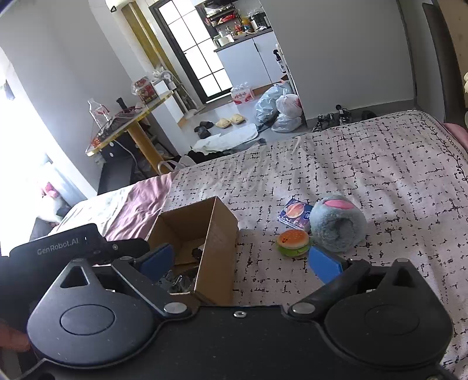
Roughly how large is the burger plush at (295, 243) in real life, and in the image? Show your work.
True span ≈ 5.3 cm
Edges: (276, 243), (309, 243)
Span in pixels = 309 - 276 = 33 px
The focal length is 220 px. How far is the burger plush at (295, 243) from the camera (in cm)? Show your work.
Depth = focal length · true span / span in pixels = 220 · 5.3 / 33 = 35.3 cm
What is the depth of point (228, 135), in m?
1.949
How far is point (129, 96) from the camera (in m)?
1.497
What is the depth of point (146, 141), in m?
1.074
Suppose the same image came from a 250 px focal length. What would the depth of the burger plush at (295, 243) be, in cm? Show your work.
Depth = focal length · true span / span in pixels = 250 · 5.3 / 33 = 40.2 cm
